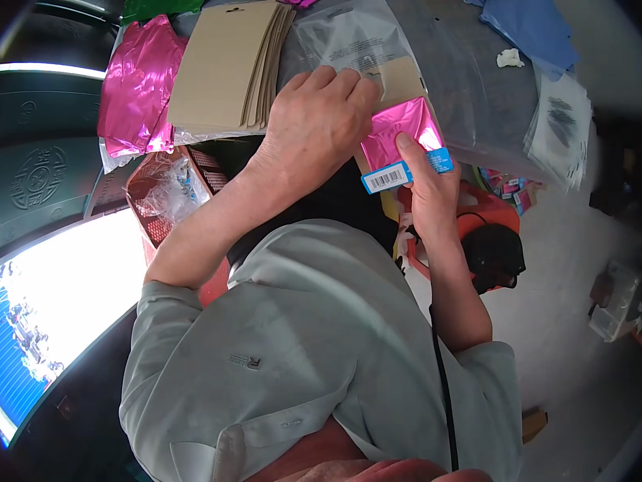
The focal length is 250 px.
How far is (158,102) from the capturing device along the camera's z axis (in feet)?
0.879

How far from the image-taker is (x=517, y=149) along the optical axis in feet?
0.863

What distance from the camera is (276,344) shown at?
0.239 meters

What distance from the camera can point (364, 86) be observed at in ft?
0.629

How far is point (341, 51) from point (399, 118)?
0.353ft

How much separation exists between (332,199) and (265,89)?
11.12 inches

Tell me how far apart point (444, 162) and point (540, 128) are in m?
0.208

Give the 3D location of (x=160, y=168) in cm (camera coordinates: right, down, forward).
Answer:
(-70.8, -31.8, 88.4)

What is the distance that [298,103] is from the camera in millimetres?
189

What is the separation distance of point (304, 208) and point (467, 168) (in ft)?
3.188

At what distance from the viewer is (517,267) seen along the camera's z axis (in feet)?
2.073

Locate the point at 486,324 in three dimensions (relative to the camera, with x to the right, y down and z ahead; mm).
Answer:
(270, 135, 320)

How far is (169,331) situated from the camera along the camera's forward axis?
23.4cm

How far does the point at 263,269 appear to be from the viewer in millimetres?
386

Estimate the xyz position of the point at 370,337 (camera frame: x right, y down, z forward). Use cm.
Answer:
(5.2, 10.3, 24.5)

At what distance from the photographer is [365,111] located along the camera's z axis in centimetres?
19.5
